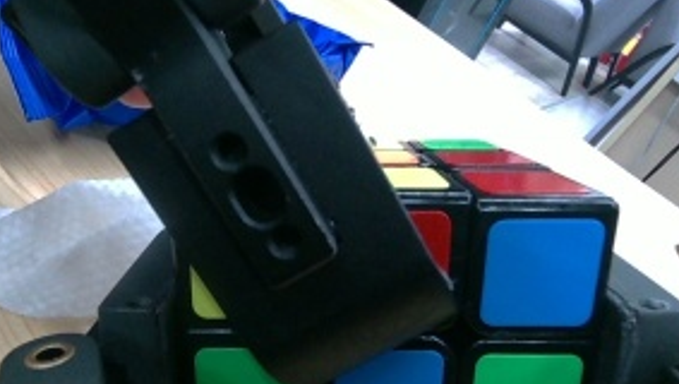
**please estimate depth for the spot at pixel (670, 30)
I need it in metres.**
3.268 m

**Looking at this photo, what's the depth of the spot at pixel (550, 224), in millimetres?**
70 mm

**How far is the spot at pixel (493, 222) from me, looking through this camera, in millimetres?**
70 mm

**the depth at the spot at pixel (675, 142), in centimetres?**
140.6 cm

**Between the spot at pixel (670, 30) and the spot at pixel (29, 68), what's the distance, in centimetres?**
385.4 cm

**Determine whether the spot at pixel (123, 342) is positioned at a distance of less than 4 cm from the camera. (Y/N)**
N

